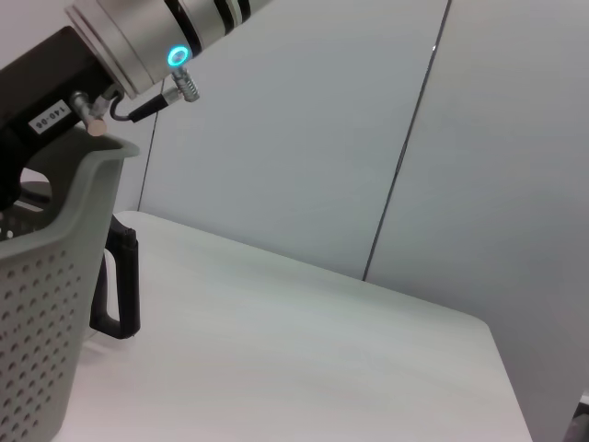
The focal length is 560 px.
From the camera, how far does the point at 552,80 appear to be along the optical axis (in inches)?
30.78

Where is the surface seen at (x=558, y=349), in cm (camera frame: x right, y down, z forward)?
(40.0, 18.6, 84.2)

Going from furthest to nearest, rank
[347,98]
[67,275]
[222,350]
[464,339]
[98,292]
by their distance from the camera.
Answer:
[347,98] > [464,339] > [222,350] > [98,292] > [67,275]

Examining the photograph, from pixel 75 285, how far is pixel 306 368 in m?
0.283

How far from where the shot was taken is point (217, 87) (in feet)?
2.852

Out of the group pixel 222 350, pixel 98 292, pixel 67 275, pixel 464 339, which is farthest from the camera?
pixel 464 339

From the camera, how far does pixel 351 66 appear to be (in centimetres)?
82.8

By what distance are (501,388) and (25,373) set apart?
19.74 inches

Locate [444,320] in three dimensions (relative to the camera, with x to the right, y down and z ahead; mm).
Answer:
(214, 134, 778)

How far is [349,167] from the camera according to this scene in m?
0.852

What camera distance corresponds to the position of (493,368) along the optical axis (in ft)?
2.171

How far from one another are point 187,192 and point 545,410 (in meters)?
0.648

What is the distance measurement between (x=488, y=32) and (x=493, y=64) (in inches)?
1.75

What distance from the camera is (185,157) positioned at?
0.897m

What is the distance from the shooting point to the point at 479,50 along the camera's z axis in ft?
2.599

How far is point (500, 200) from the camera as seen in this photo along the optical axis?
0.820 metres

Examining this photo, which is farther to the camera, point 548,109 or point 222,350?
point 548,109

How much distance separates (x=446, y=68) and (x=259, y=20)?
11.17 inches

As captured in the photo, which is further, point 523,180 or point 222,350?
point 523,180

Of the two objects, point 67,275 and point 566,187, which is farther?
point 566,187

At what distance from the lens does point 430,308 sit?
812 millimetres

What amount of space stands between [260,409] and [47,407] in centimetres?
17.9

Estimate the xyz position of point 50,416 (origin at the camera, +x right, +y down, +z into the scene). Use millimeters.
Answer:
(-139, 112, 331)
